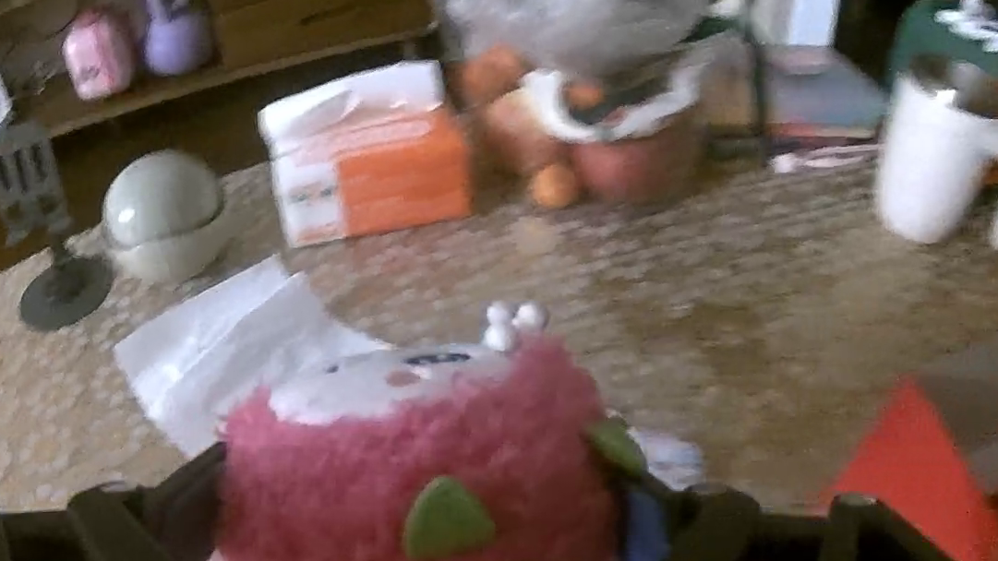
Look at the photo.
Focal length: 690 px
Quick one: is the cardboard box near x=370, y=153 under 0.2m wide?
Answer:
Yes
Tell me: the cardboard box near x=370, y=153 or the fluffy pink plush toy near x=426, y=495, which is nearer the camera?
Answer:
The fluffy pink plush toy
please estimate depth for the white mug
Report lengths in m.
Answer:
0.373m
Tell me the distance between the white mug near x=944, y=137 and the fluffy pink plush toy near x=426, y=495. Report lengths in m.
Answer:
0.478m
